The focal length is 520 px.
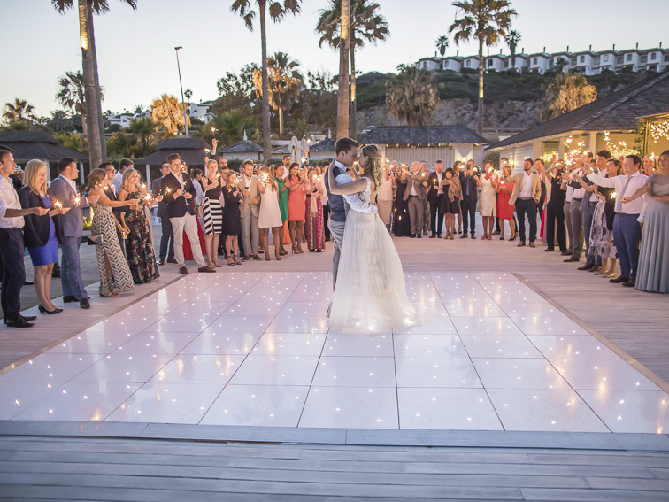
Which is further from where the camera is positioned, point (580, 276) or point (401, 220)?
point (401, 220)

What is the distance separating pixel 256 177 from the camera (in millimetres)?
9419

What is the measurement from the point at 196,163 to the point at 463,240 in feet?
53.3

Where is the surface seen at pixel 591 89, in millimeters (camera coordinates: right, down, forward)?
(19403, -12157, 39116)

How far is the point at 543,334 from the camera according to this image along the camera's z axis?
5.06m

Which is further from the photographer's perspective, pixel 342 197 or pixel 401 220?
pixel 401 220

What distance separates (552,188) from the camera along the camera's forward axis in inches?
397

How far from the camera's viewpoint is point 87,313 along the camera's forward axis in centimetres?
615

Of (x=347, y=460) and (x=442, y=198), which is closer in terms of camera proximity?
(x=347, y=460)

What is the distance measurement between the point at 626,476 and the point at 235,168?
112ft

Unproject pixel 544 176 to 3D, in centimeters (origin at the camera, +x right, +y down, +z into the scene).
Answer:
(448, -158, 1106)

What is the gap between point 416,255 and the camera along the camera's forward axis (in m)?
10.2

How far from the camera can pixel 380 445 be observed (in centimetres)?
303

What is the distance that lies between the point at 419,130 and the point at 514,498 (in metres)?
27.8

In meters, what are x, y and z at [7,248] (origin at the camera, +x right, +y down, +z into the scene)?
(-3.36, -0.03, 5.38)

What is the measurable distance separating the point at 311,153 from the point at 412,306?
2984 centimetres

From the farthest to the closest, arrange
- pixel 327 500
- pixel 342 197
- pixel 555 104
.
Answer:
pixel 555 104 > pixel 342 197 > pixel 327 500

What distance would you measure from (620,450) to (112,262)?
6.12 meters

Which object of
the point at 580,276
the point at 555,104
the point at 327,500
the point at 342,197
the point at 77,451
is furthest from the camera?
the point at 555,104

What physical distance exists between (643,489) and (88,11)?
15.3 metres

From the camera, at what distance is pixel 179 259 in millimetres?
8632

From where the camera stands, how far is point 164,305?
6518 mm

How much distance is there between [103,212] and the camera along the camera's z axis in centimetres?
669
